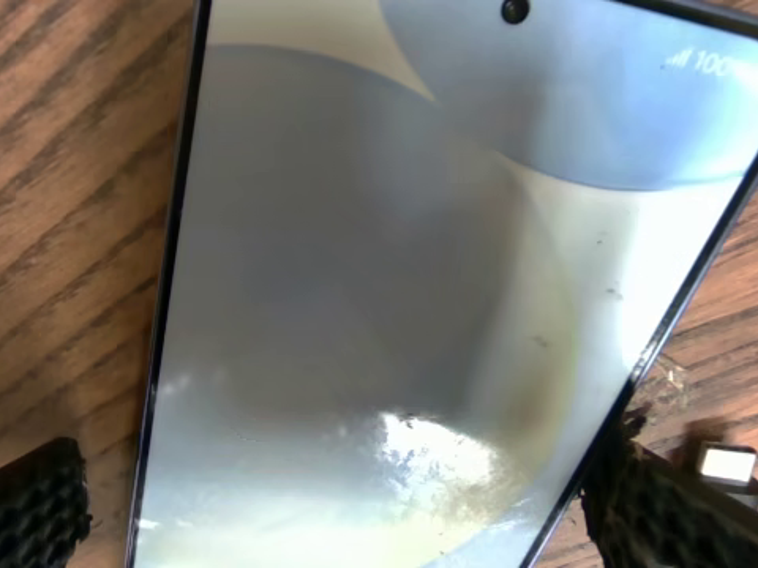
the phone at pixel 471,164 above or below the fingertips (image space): above
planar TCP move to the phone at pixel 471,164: 2.2 cm to the right / 5.6 cm up
